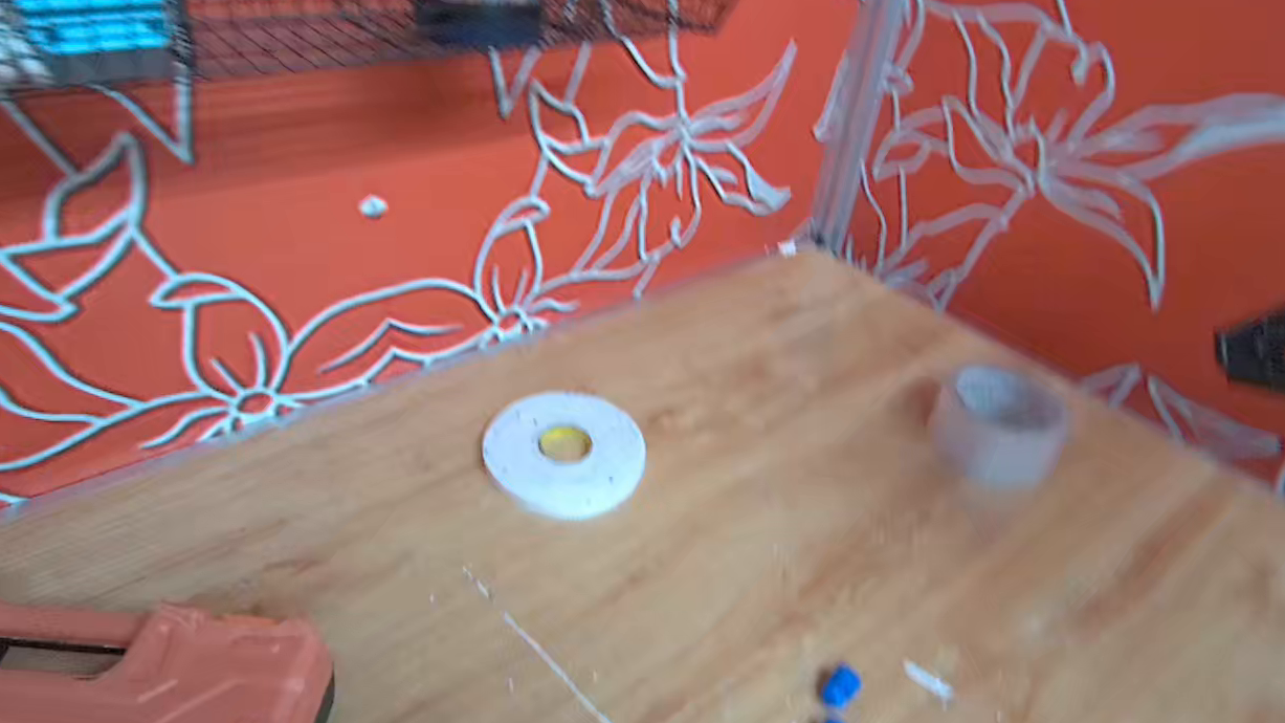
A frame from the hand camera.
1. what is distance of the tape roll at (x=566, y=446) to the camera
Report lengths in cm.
53.4 cm or so.
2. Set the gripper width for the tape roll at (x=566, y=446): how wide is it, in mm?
roughly 120 mm
